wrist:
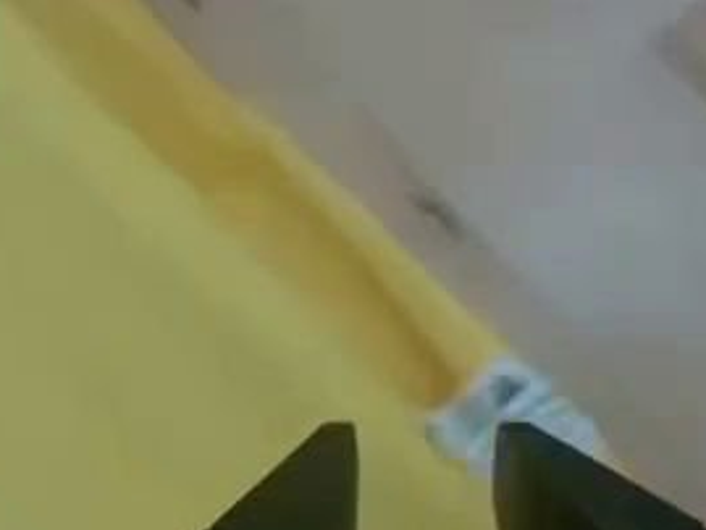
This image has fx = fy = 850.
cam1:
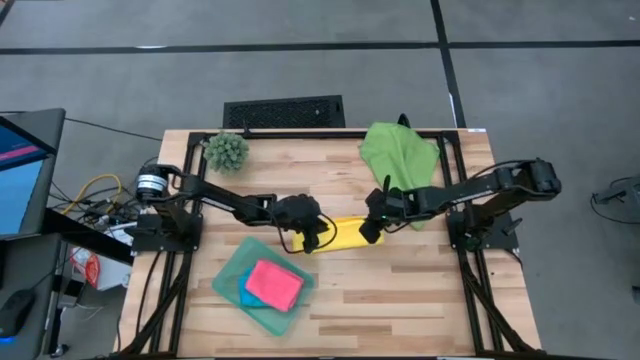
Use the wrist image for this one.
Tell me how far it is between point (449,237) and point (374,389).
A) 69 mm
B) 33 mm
B)
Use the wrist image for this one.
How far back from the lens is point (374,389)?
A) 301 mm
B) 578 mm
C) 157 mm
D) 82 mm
C)
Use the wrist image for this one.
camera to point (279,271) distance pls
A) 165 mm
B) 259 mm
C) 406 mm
A)
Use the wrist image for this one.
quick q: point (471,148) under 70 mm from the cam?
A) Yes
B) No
B)
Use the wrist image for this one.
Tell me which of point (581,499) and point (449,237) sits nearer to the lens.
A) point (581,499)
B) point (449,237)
A)
